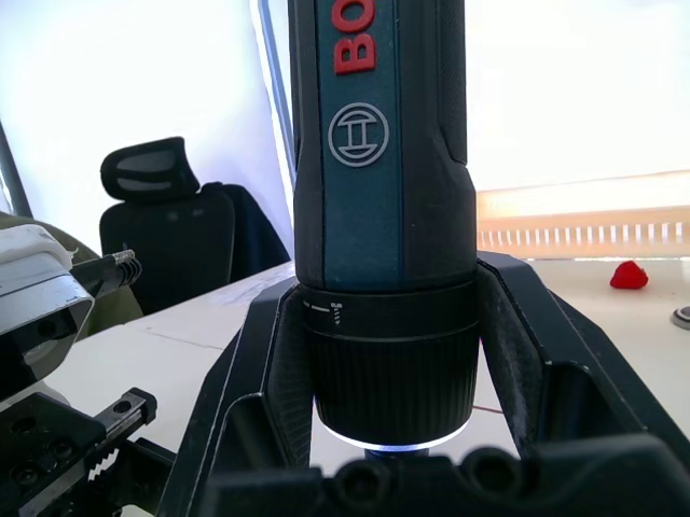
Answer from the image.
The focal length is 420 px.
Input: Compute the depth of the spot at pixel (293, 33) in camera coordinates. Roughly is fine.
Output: 8 cm.
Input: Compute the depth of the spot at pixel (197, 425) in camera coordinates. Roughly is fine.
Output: 6 cm.
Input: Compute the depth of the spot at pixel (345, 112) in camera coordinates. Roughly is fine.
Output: 8 cm.
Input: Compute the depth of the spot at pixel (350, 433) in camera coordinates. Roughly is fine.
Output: 9 cm.
